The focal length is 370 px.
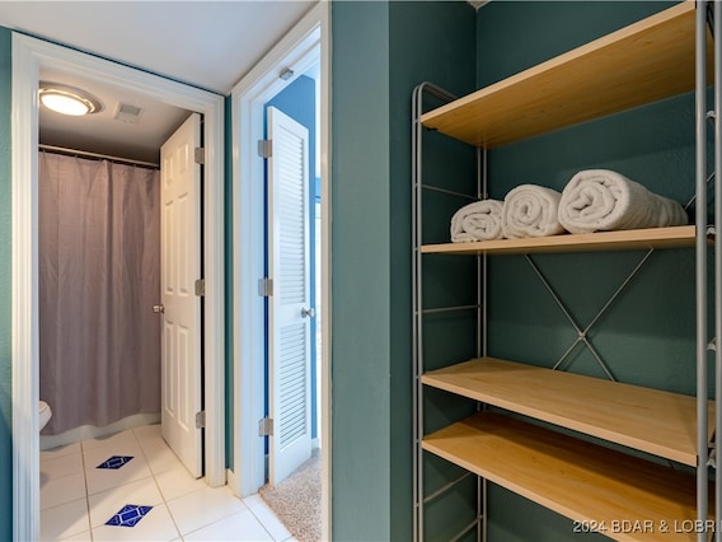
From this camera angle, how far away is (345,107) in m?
1.26

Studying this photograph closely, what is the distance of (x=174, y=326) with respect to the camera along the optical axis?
7.57 feet

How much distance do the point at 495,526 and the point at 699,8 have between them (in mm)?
1533

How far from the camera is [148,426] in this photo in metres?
2.75

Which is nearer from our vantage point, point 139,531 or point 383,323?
point 383,323

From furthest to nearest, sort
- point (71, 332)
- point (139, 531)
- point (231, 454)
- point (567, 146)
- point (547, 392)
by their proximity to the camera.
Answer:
point (71, 332) → point (231, 454) → point (139, 531) → point (567, 146) → point (547, 392)

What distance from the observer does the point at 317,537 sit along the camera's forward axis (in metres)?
1.63

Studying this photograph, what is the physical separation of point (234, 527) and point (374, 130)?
1815 mm

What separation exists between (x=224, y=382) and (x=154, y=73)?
5.28 feet

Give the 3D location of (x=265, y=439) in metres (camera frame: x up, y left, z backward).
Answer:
(-0.94, 0.54, -2.03)

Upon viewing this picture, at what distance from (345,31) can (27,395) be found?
6.02ft

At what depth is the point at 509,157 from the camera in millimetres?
1341

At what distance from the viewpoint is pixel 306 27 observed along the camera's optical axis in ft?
4.55

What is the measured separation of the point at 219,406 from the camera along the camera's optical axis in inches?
78.2

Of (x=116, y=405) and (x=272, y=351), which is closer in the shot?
(x=272, y=351)

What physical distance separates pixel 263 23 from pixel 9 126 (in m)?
1.07

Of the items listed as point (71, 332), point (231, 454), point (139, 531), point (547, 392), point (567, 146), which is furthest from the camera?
point (71, 332)

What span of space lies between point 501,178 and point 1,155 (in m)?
1.91

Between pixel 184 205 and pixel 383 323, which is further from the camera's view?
pixel 184 205

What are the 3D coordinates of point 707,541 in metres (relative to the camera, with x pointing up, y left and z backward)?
(-0.47, -0.60, -0.66)

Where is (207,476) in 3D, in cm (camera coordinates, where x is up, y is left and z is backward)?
(-114, 86, -202)

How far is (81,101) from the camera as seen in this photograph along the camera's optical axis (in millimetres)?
1935

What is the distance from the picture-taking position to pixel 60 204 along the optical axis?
243 centimetres
